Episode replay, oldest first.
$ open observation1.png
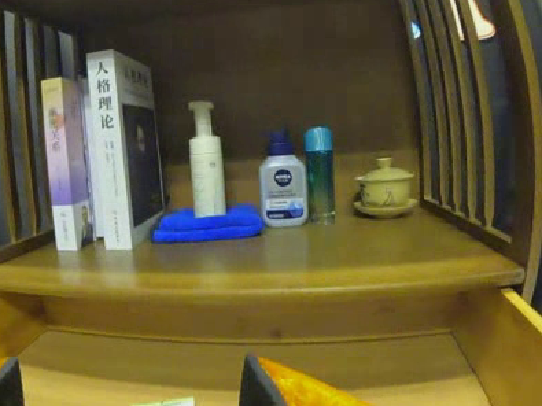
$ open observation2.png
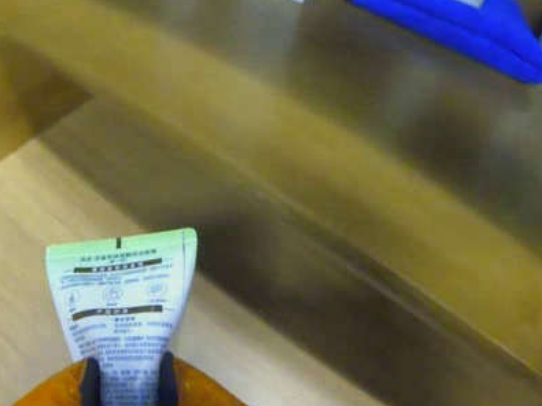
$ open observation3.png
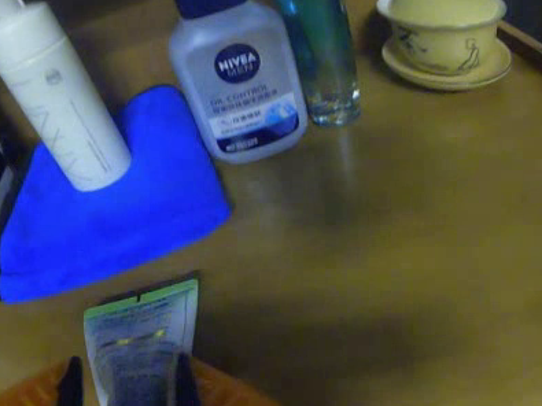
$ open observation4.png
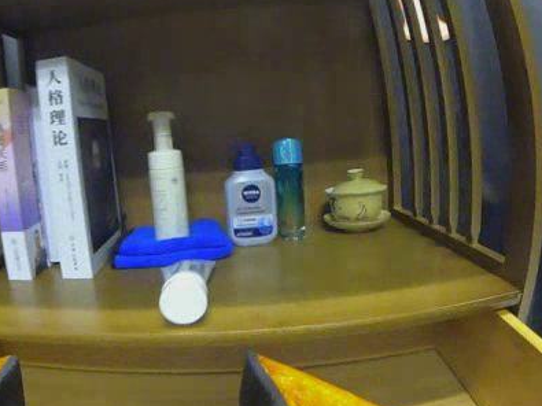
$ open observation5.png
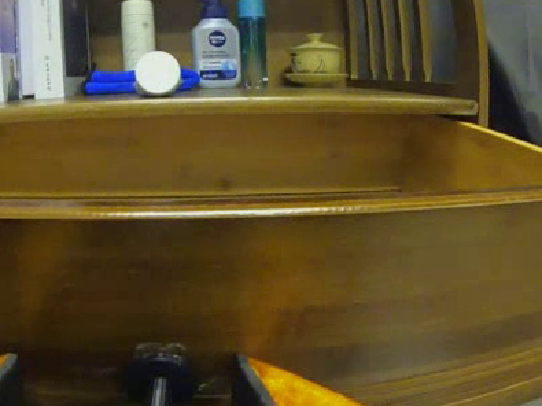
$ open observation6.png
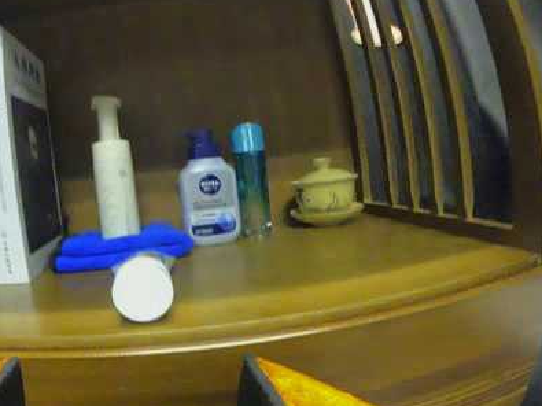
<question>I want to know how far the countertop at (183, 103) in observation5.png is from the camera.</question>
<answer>The range from the camera to the countertop at (183, 103) in observation5.png is 32.4 centimetres.</answer>
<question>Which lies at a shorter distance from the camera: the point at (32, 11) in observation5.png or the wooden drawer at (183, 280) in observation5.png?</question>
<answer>Checking the point at (32, 11) in observation5.png against the wooden drawer at (183, 280) in observation5.png, the one with less depth is the wooden drawer at (183, 280) in observation5.png.</answer>
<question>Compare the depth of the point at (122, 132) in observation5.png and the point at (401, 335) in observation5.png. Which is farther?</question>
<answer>Of the point at (122, 132) in observation5.png and the point at (401, 335) in observation5.png, the one with the larger depth is the point at (122, 132) in observation5.png.</answer>
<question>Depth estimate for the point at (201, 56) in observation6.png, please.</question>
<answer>The distance between the lens and the point at (201, 56) in observation6.png is 55.8 centimetres.</answer>
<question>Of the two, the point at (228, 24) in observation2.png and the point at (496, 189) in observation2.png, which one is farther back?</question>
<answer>As for the point at (228, 24) in observation2.png and the point at (496, 189) in observation2.png, the farther away is the point at (228, 24) in observation2.png.</answer>
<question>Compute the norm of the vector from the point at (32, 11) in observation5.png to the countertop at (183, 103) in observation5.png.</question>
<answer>Taking depth into account, the point at (32, 11) in observation5.png and the countertop at (183, 103) in observation5.png are 24.3 centimetres apart.</answer>
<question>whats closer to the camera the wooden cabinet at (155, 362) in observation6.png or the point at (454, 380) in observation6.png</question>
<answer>Of the wooden cabinet at (155, 362) in observation6.png and the point at (454, 380) in observation6.png, the lower depth value goes to the wooden cabinet at (155, 362) in observation6.png.</answer>
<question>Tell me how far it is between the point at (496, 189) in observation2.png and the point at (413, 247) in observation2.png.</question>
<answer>As the crow flies, the point at (496, 189) in observation2.png to the point at (413, 247) in observation2.png is 5.9 centimetres.</answer>
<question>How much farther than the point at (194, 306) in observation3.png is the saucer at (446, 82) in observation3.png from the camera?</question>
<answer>The saucer at (446, 82) in observation3.png is farther from the camera than the point at (194, 306) in observation3.png by 5.9 centimetres.</answer>
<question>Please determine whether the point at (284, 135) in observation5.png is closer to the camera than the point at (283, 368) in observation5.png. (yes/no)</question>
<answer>No</answer>
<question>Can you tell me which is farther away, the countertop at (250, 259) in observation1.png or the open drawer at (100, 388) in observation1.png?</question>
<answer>Comparing the countertop at (250, 259) in observation1.png with the open drawer at (100, 388) in observation1.png, the object at greater depth is the countertop.</answer>
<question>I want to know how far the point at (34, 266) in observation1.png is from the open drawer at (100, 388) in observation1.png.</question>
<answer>The distance separating the point at (34, 266) in observation1.png and the open drawer at (100, 388) in observation1.png is roughly 16.6 centimetres.</answer>
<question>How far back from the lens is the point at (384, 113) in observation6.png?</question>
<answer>The estimated depth of the point at (384, 113) in observation6.png from the camera is 50.7 centimetres.</answer>
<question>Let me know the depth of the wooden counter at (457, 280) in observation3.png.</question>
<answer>The wooden counter at (457, 280) in observation3.png is at a depth of 17.7 centimetres.</answer>
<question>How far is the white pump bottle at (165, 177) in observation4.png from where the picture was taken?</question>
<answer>The range from the camera to the white pump bottle at (165, 177) in observation4.png is 51.7 centimetres.</answer>
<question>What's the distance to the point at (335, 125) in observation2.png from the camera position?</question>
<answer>Relative to the camera, the point at (335, 125) in observation2.png sits at a depth of 17.4 centimetres.</answer>
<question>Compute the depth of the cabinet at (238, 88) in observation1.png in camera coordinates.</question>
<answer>The cabinet at (238, 88) in observation1.png has a depth from the camera of 66.3 centimetres.</answer>
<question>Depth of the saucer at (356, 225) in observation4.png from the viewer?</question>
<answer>The camera sees the saucer at (356, 225) in observation4.png at a depth of 55.6 centimetres.</answer>
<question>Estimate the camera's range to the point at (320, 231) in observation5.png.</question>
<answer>Seen from the camera, the point at (320, 231) in observation5.png lies at a depth of 14.0 centimetres.</answer>
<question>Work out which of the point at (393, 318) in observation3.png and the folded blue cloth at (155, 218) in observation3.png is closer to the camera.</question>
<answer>Looking at the point at (393, 318) in observation3.png and the folded blue cloth at (155, 218) in observation3.png, what sits nearer the lens is the point at (393, 318) in observation3.png.</answer>
